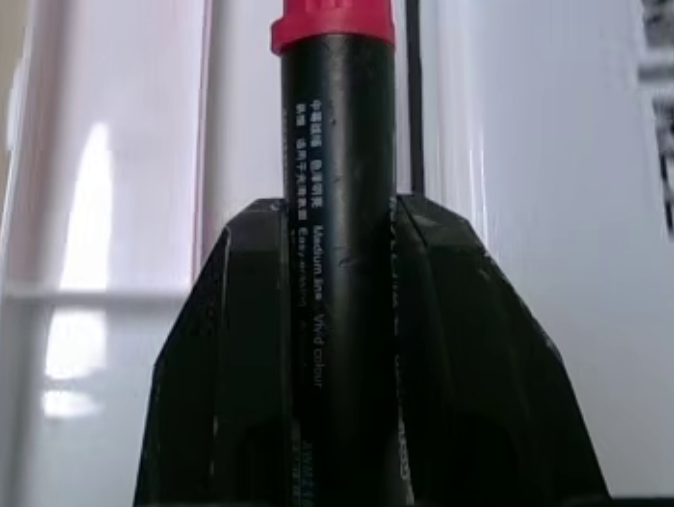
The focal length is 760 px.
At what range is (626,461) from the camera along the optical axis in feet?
0.43

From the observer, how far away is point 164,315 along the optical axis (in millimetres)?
159

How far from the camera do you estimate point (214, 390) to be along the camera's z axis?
85 mm

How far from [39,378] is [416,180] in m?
0.09

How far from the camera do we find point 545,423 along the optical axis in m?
0.08

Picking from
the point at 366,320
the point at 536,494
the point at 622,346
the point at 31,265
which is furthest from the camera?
the point at 31,265

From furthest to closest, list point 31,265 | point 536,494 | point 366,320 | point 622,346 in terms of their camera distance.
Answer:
point 31,265 → point 622,346 → point 366,320 → point 536,494

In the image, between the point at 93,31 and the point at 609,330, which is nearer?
the point at 609,330

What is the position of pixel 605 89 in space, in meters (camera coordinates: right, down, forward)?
(0.050, -0.031, 0.143)

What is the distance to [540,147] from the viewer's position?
0.15 m

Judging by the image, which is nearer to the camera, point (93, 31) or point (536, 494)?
point (536, 494)

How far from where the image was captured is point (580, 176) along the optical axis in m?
0.14

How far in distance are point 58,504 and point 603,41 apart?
5.44 inches

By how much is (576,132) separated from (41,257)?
0.11m

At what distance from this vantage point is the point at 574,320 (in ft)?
0.47

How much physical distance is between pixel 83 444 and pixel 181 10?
9.8 cm

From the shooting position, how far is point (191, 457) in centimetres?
7.8

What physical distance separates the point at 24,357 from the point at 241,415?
8.9cm

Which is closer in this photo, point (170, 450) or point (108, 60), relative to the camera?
point (170, 450)

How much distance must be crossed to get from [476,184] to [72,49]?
9.5cm

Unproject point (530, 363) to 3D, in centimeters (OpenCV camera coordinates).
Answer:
(2.2, 1.2, 8.8)

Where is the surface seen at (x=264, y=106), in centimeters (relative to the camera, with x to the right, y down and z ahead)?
(-1.7, -3.4, 17.2)

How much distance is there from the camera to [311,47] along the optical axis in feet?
0.36
